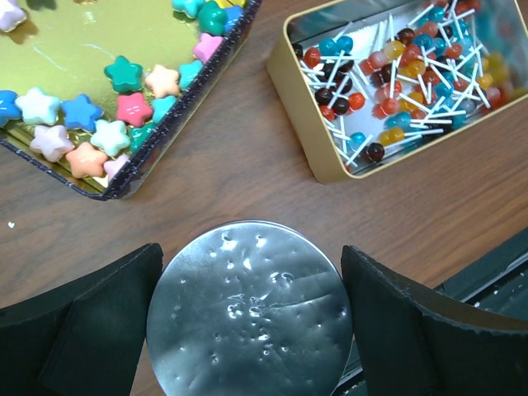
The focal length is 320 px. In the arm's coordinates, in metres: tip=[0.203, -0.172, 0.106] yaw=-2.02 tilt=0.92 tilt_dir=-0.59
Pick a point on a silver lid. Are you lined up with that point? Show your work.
Silver lid: pixel (250, 309)
Going straight down, the gripper lands at: (251, 253)
Gap right in the image ≈ -0.003 m
Gap up in the image ≈ -0.020 m
Image right, in the arm's axes = (cos(yaw), sin(yaw)) = (cos(-2.02), sin(-2.02)) = (-0.434, -0.901)
Image up, in the arm's axes = (-sin(yaw), cos(yaw)) = (0.901, -0.434)
Move = gap right × image right + gap up × image up = -0.003 × (-0.434, -0.901) + (-0.020) × (0.901, -0.434) = (-0.017, 0.011) m
Target = tip + move = (0.203, -0.172) + (-0.017, 0.011) = (0.186, -0.161) m
Distance to move = √((-0.017)² + 0.011²) = 0.02025 m
Lined up (within 0.02 m)? 0.02025 ≥ 0.02, so no
